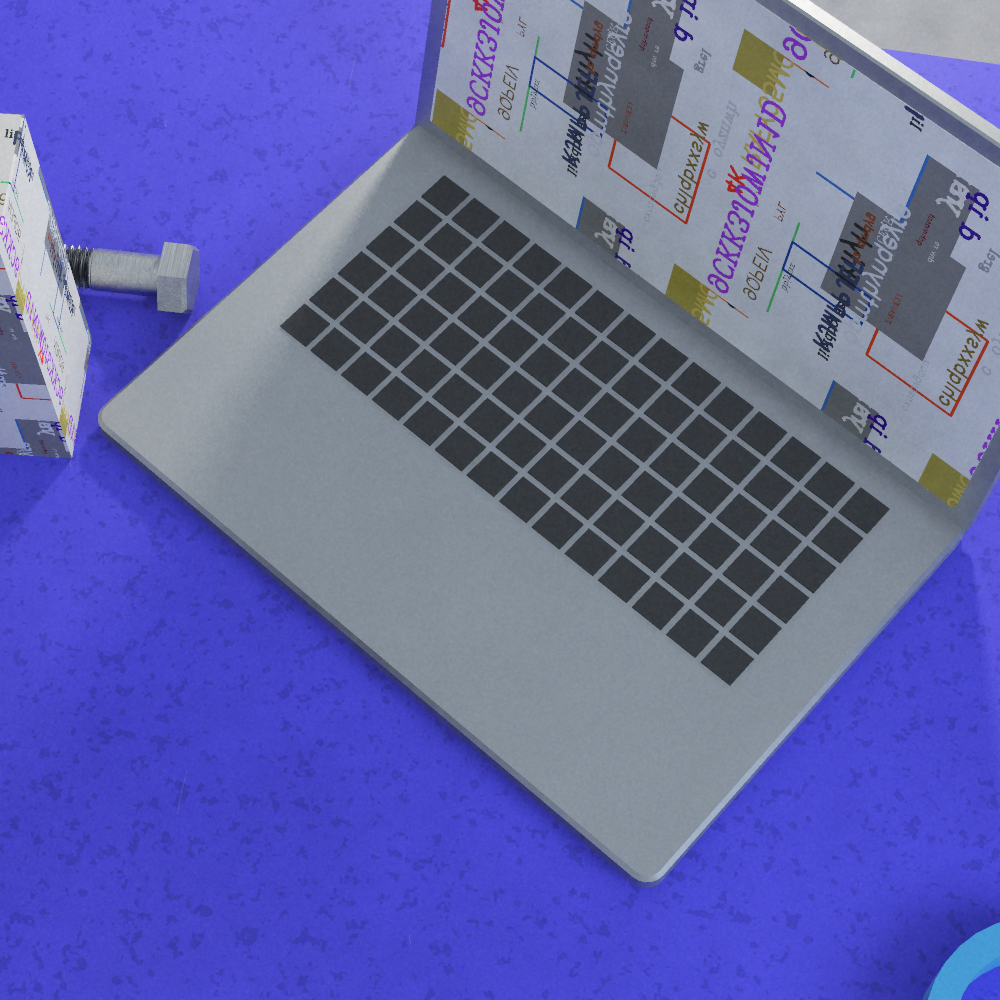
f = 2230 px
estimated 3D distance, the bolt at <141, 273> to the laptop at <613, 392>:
8.7 inches
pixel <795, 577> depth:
37.9 inches
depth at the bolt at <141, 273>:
39.9 inches
